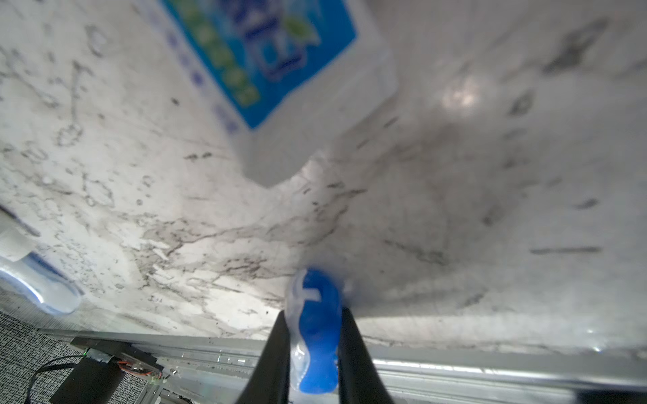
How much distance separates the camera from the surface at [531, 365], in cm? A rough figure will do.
9

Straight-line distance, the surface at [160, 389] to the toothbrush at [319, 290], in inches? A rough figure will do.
34

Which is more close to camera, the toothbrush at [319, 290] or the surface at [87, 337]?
toothbrush at [319, 290]

